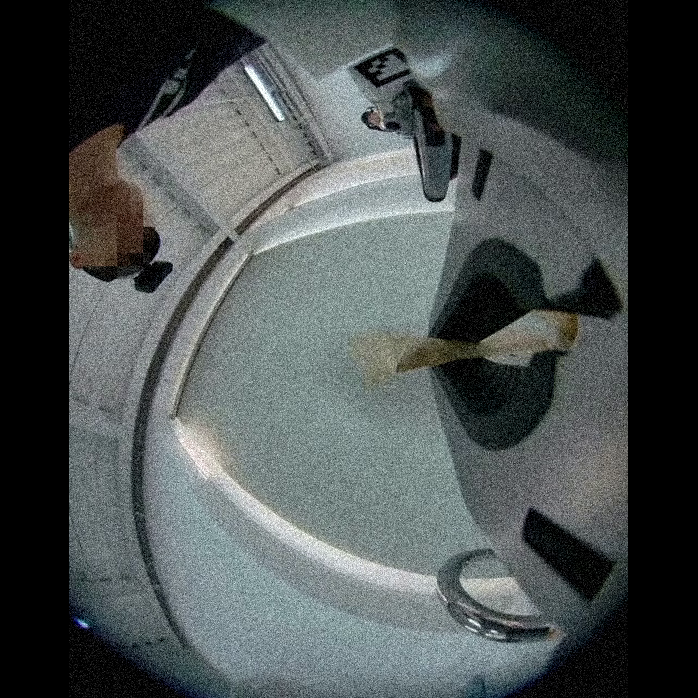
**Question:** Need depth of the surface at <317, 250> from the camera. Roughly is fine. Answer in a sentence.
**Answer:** The surface at <317, 250> sits 916 millimeters from the camera.

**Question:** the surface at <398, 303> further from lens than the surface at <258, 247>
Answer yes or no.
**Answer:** No.

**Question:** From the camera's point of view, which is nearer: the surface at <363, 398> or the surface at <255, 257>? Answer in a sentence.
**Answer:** Between the surface at <363, 398> and the surface at <255, 257>, the lens is nearest to the surface at <363, 398>.

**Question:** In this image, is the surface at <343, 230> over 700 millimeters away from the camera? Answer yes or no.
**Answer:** Yes.

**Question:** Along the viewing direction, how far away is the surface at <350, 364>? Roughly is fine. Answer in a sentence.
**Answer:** The surface at <350, 364> is at a depth of 513 millimeters.

